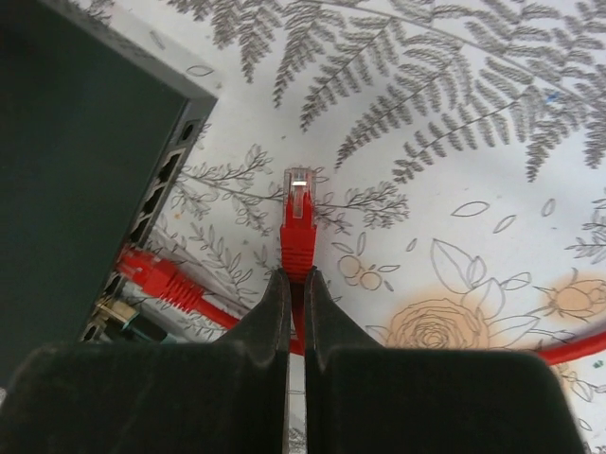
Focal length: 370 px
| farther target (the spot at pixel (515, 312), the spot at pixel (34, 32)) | The spot at pixel (515, 312) |
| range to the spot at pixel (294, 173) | 13.8 centimetres |
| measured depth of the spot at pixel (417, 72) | 12.2 centimetres |
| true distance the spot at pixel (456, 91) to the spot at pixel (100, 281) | 14.3 centimetres |
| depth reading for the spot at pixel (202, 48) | 12.9 centimetres |
